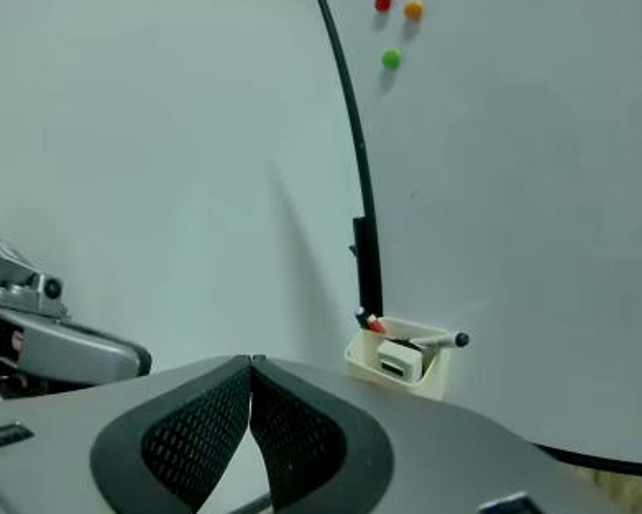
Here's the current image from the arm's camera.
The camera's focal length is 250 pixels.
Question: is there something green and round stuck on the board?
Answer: Yes, there's a small green round piece near the top of the board.

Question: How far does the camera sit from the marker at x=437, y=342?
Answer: The depth is 29.1 centimetres.

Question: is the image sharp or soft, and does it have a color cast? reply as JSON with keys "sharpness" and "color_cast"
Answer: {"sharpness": "soft", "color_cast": "greenish"}

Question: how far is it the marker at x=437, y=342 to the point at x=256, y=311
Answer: Somewhere around 59.0 centimetres.

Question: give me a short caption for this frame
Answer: Gripper facing a whiteboard with a pen holder

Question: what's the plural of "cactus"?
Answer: The plural of "cactus" is "cacti", though "cactuses" is also accepted.

